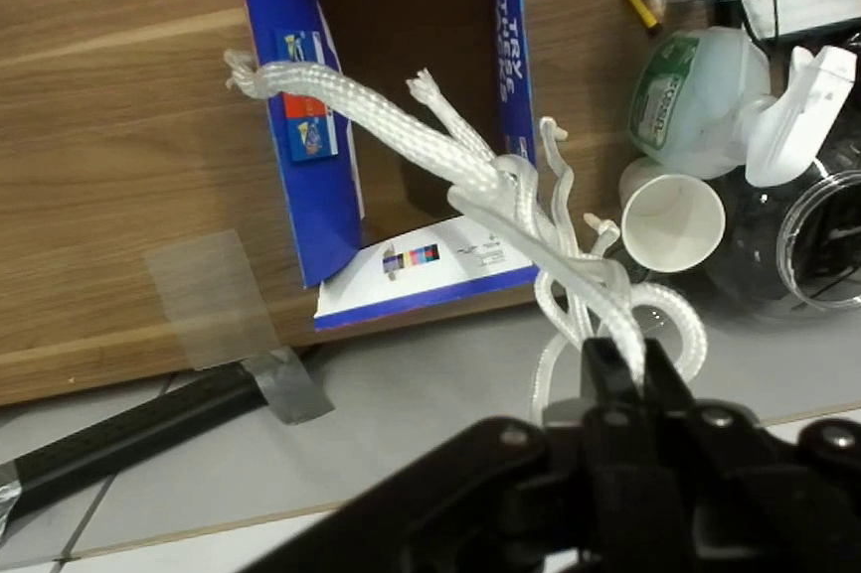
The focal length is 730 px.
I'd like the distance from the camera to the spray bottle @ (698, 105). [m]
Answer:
~0.564 m
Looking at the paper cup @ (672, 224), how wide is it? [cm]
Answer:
~9.7 cm
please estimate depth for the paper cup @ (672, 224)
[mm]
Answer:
~648 mm
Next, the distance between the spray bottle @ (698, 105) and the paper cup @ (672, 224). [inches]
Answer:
~4.7 in
